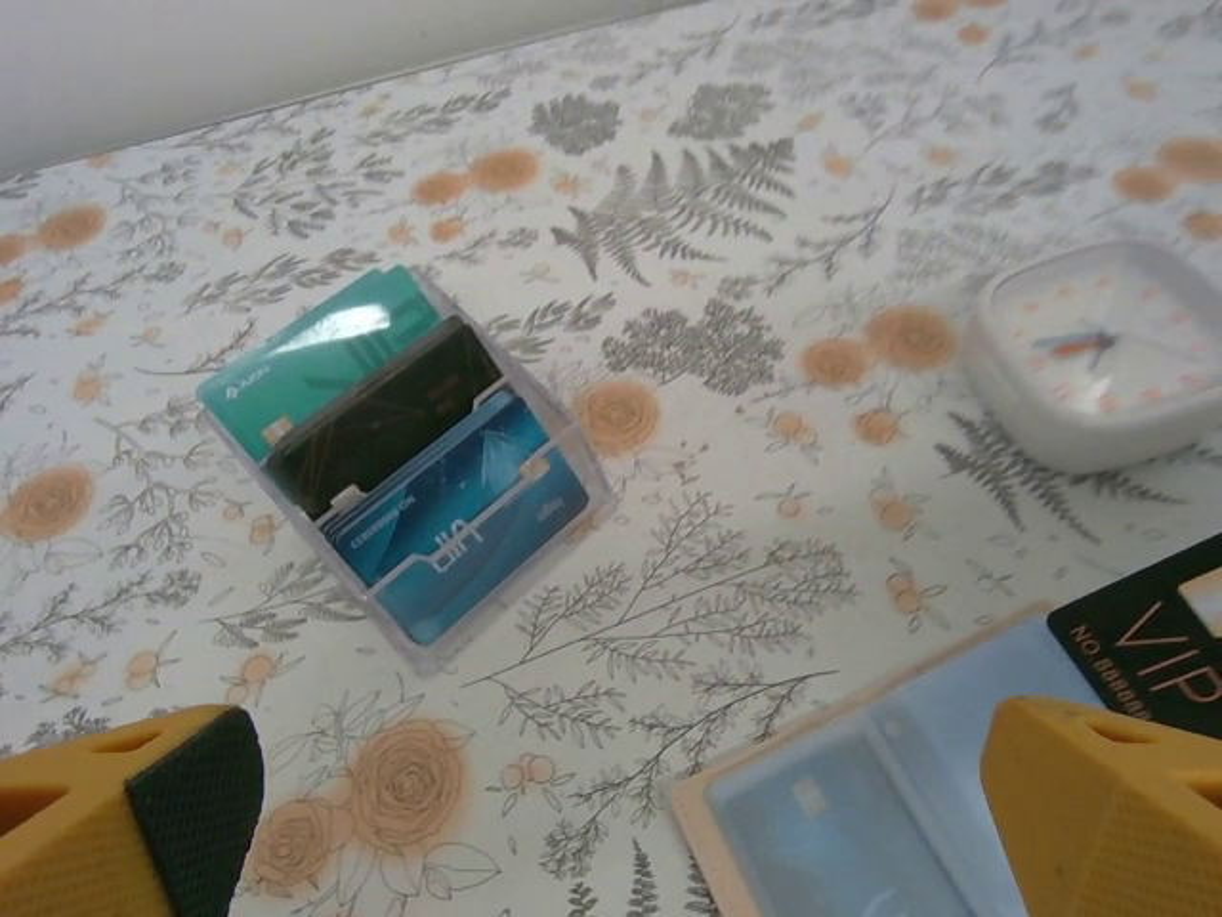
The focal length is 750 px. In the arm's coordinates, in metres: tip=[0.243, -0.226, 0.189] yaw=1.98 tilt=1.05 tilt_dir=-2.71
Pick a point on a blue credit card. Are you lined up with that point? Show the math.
Blue credit card: pixel (455, 520)
Spot straight below the gripper: (648, 885)
Offset right in the image ≈ -0.066 m
Offset up in the image ≈ 0.118 m
Image right, in the arm's axes = (cos(yaw), sin(yaw)) = (cos(1.98), sin(1.98)) = (-0.398, 0.917)
Image up, in the arm's axes = (-sin(yaw), cos(yaw)) = (-0.917, -0.398)
Move = offset right · image right + offset up · image up = -0.066 · (-0.398, 0.917) + 0.118 · (-0.917, -0.398) = (-0.082, -0.107) m
New position = tip + move = (0.243, -0.226) + (-0.082, -0.107) = (0.161, -0.333) m
Distance to move = √((-0.082)² + (-0.107)²) = 0.135 m
Lined up (within 0.02 m)? 0.135 ≥ 0.02, so no
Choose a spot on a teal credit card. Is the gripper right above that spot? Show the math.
Teal credit card: pixel (350, 335)
Spot straight below the gripper: (648, 885)
Offset right in the image ≈ -0.109 m
Offset up in the image ≈ 0.186 m
Image right, in the arm's axes = (cos(yaw), sin(yaw)) = (cos(1.98), sin(1.98)) = (-0.398, 0.917)
Image up, in the arm's axes = (-sin(yaw), cos(yaw)) = (-0.917, -0.398)
Move = offset right · image right + offset up · image up = -0.109 · (-0.398, 0.917) + 0.186 · (-0.917, -0.398) = (-0.127, -0.174) m
New position = tip + move = (0.243, -0.226) + (-0.127, -0.174) = (0.116, -0.400) m
Distance to move = √((-0.127)² + (-0.174)²) = 0.215 m
Lined up (within 0.02 m)? 0.215 ≥ 0.02, so no
